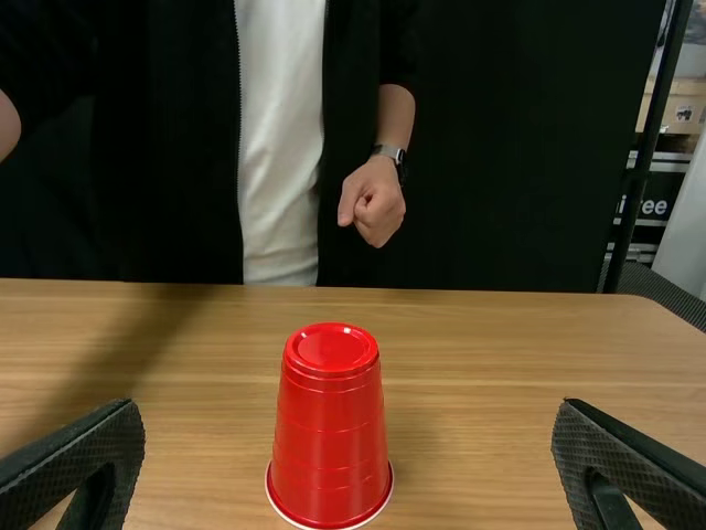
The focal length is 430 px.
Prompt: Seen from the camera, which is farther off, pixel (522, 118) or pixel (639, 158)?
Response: pixel (639, 158)

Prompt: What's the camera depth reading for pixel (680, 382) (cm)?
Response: ~44.5 cm

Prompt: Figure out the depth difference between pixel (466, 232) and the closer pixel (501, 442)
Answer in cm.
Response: ~57.4 cm

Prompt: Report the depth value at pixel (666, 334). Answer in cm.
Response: ~54.0 cm

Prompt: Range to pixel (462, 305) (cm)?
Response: ~60.3 cm

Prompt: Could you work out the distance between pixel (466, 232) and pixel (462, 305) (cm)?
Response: ~37.0 cm

